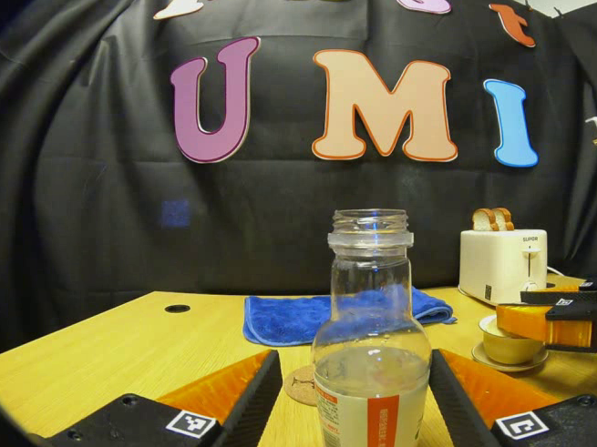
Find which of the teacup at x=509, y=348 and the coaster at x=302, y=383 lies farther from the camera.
coaster

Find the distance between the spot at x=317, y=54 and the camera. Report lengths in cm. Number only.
61.3

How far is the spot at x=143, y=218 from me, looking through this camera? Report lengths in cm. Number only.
66.6

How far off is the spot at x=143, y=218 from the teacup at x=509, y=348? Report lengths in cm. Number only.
76.8

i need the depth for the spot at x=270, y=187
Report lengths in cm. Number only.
63.3

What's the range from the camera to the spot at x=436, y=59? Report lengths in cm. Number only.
59.4

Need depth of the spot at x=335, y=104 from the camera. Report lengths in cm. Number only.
61.1

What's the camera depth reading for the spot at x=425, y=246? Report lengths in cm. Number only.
61.2

